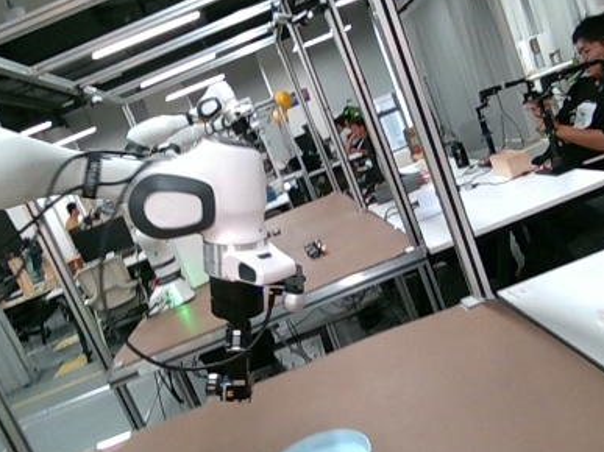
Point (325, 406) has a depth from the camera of 1.19 m.
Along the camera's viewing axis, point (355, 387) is 1.22 m out.
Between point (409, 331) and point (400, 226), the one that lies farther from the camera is point (400, 226).
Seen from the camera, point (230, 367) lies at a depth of 0.80 m.
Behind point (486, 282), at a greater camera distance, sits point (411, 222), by 0.72 m.
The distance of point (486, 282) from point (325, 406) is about 0.49 m.
